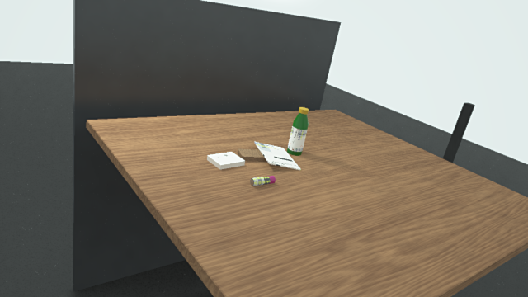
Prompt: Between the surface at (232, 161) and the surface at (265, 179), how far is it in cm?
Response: 13.2

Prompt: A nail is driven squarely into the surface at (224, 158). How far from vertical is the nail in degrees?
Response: 0

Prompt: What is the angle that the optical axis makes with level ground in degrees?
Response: 21

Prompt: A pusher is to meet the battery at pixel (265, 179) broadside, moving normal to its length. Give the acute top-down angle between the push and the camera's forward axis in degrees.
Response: 33

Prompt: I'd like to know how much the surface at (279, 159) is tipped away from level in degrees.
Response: 9

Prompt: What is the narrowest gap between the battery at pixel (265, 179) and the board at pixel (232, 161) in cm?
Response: 9.9

